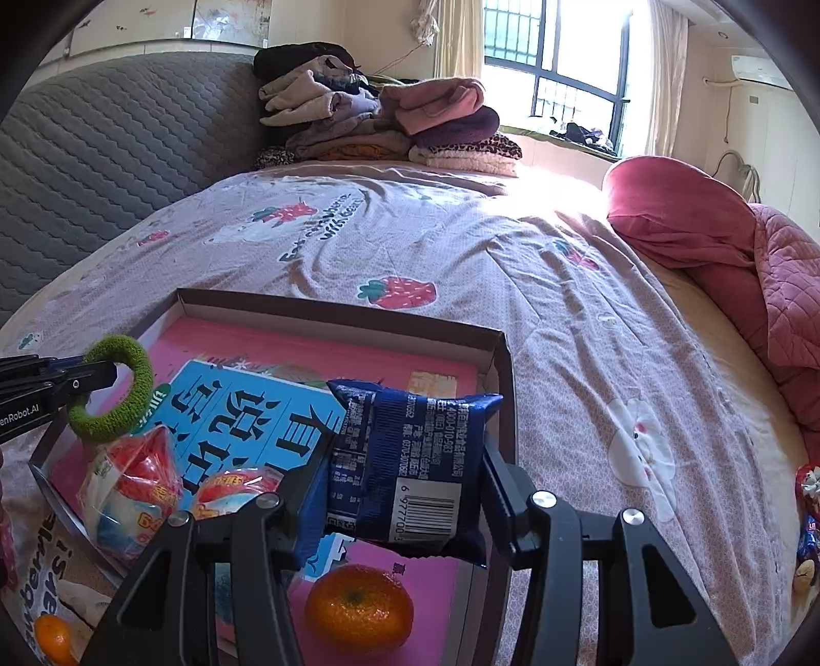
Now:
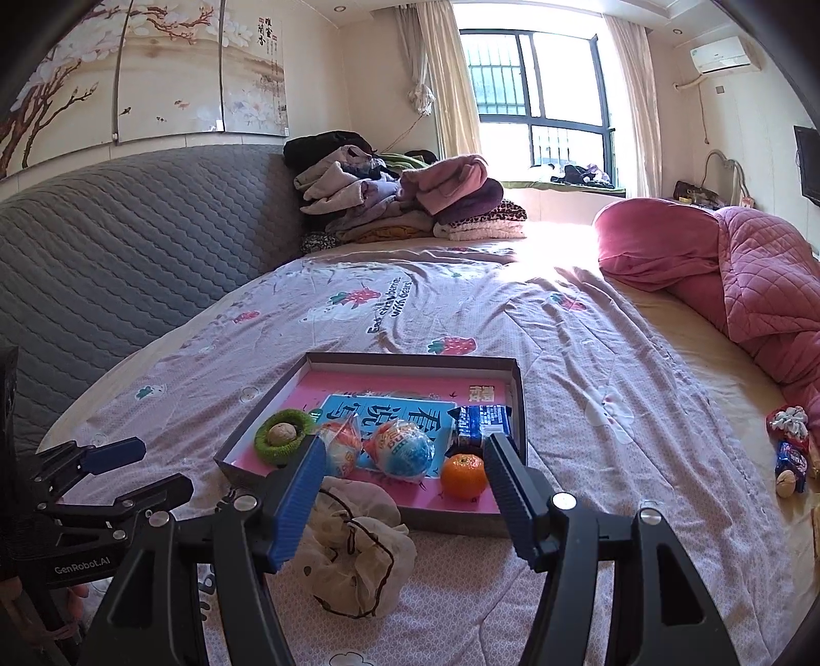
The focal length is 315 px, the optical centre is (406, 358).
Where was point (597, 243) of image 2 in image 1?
[610, 196]
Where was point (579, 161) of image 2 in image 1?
[584, 123]
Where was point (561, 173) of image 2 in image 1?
[563, 129]
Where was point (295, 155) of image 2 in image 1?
[265, 64]
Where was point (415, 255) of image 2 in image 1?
[378, 172]
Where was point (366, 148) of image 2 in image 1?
[348, 61]
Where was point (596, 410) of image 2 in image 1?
[627, 447]
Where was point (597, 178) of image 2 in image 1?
[601, 142]
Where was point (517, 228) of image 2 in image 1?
[509, 166]
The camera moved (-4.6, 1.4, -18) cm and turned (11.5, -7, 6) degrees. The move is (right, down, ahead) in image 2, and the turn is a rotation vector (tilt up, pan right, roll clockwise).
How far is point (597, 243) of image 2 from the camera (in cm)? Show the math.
Same point in image 1: (610, 196)
Lens distortion: too large to triangulate
Estimated depth ≈ 72.3 cm
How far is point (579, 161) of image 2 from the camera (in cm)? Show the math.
Same point in image 1: (584, 123)
Lens distortion: too large to triangulate
Estimated depth ≈ 251.4 cm
